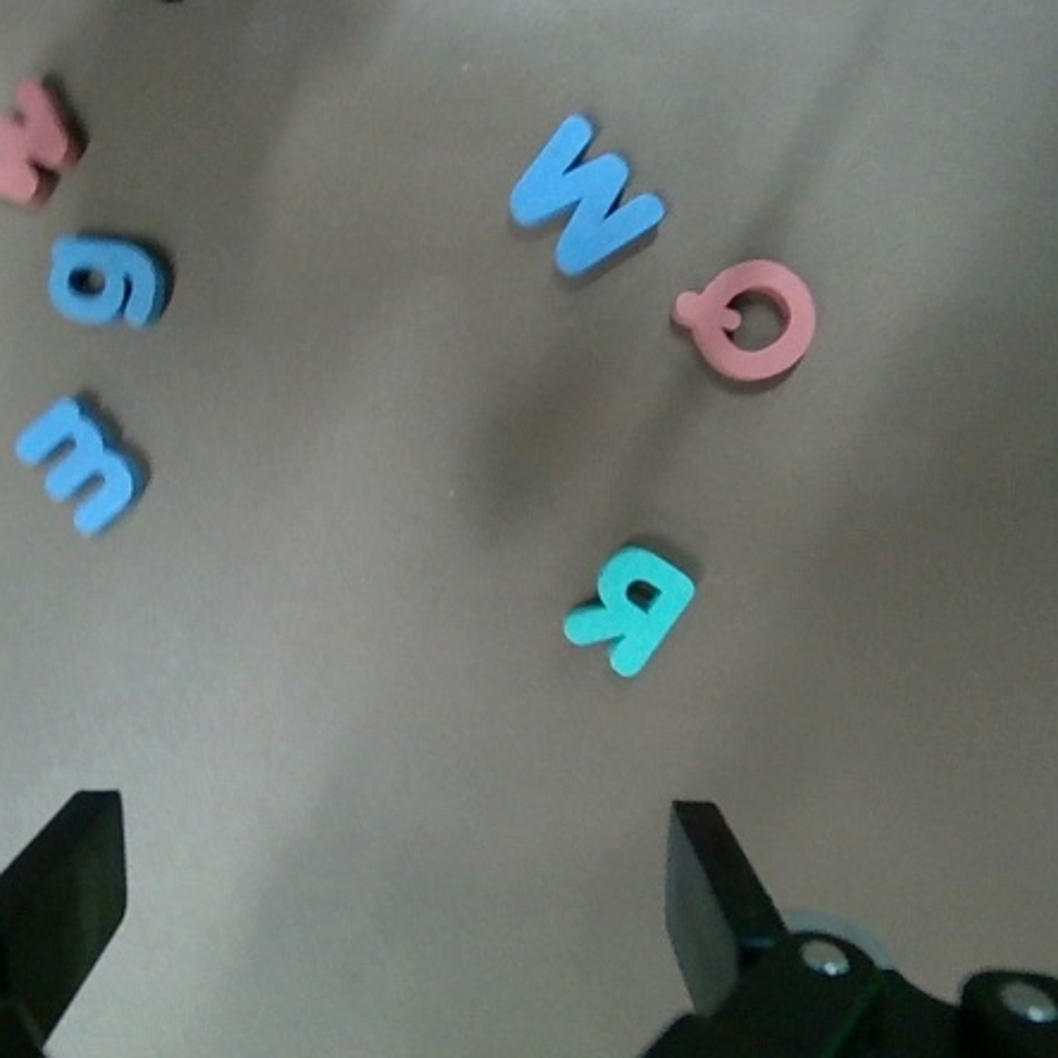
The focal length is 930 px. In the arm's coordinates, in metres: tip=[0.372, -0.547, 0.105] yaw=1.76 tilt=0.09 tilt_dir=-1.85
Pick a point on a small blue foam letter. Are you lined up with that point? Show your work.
Small blue foam letter: at (630, 618)
Where the gripper would land: (451, 685)
Error right in the picture ~ 0.052 m
Error up in the picture ~ 0.022 m
Picture right, in the arm's axes = (cos(yaw), sin(yaw)) = (cos(1.76), sin(1.76)) = (-0.188, 0.982)
Picture up, in the arm's axes = (-sin(yaw), cos(yaw)) = (-0.982, -0.188)
Move = error right * picture right + error up * picture up = 0.052 * (-0.188, 0.982) + 0.022 * (-0.982, -0.188) = (-0.031, 0.047) m
Goal = tip + move = (0.372, -0.547) + (-0.031, 0.047) = (0.341, -0.500) m
Distance to move = sqrt((-0.031)**2 + 0.047**2) = 0.056 m
Lined up (within 0.02 m)? 0.056 >= 0.02, so no
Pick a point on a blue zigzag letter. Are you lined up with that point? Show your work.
Blue zigzag letter: at (556, 187)
Where the gripper would land: (451, 685)
Error right in the picture ~ 0.032 m
Error up in the picture ~ 0.144 m
Picture right, in the arm's axes = (cos(yaw), sin(yaw)) = (cos(1.76), sin(1.76)) = (-0.188, 0.982)
Picture up, in the arm's axes = (-sin(yaw), cos(yaw)) = (-0.982, -0.188)
Move = error right * picture right + error up * picture up = 0.032 * (-0.188, 0.982) + 0.144 * (-0.982, -0.188) = (-0.147, 0.004) m
Goal = tip + move = (0.372, -0.547) + (-0.147, 0.004) = (0.225, -0.543) m
Distance to move = sqrt((-0.147)**2 + 0.004**2) = 0.147 m
Lined up (within 0.02 m)? 0.147 >= 0.02, so no
